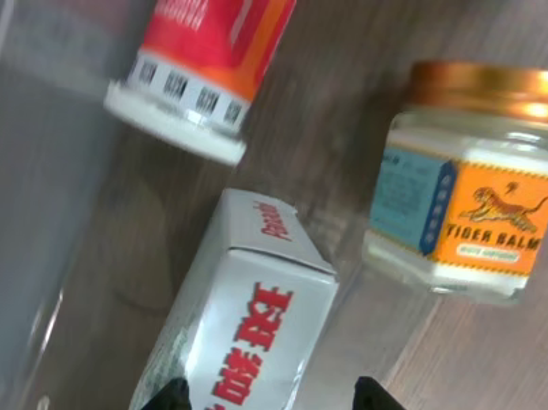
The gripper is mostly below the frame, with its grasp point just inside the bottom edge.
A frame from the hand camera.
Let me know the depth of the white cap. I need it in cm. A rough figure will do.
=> approx. 10 cm
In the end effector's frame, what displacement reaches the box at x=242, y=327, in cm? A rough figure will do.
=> left by 1 cm; up by 2 cm; forward by 0 cm
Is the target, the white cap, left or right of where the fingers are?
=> left
